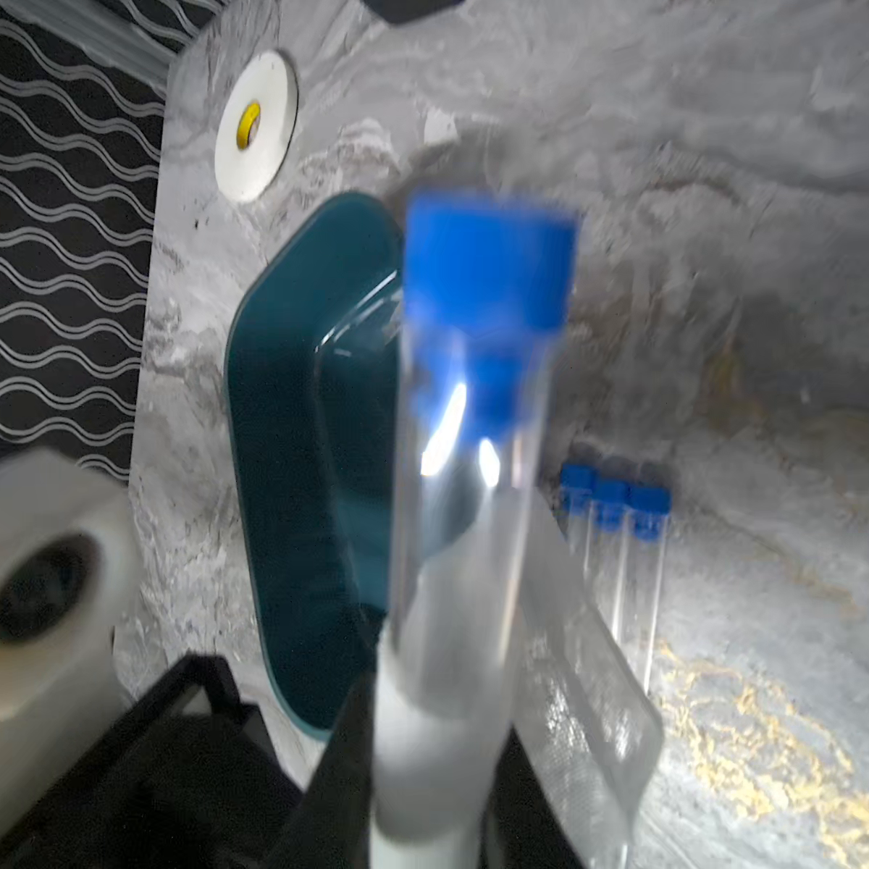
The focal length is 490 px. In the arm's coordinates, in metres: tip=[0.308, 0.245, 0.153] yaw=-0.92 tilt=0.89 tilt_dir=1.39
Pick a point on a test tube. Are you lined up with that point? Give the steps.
Test tube: pixel (648, 499)
Spot straight below the gripper: (649, 598)
Error right in the image ≈ 0.005 m
Error up in the image ≈ 0.039 m
Image right, in the arm's axes = (cos(yaw), sin(yaw)) = (cos(-0.92), sin(-0.92)) = (0.606, -0.796)
Image up, in the arm's axes = (-sin(yaw), cos(yaw)) = (0.796, 0.606)
Move = error right * image right + error up * image up = 0.005 * (0.606, -0.796) + 0.039 * (0.796, 0.606) = (0.034, 0.020) m
Target = tip + move = (0.308, 0.245) + (0.034, 0.020) = (0.342, 0.265) m
Distance to move = sqrt(0.034^2 + 0.020^2) = 0.039 m
Lined up (within 0.02 m)? 0.039 >= 0.02, so no
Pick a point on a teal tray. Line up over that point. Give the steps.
Teal tray: pixel (310, 348)
Spot straight below the gripper: (649, 598)
Error right in the image ≈ -0.221 m
Error up in the image ≈ 0.138 m
Image right, in the arm's axes = (cos(yaw), sin(yaw)) = (cos(-0.92), sin(-0.92)) = (0.606, -0.796)
Image up, in the arm's axes = (-sin(yaw), cos(yaw)) = (0.796, 0.606)
Move = error right * image right + error up * image up = -0.221 * (0.606, -0.796) + 0.138 * (0.796, 0.606) = (-0.024, 0.260) m
Target = tip + move = (0.308, 0.245) + (-0.024, 0.260) = (0.284, 0.505) m
Distance to move = sqrt((-0.024)^2 + 0.260^2) = 0.261 m
Lined up before moving (within 0.02 m)? 0.261 >= 0.02, so no
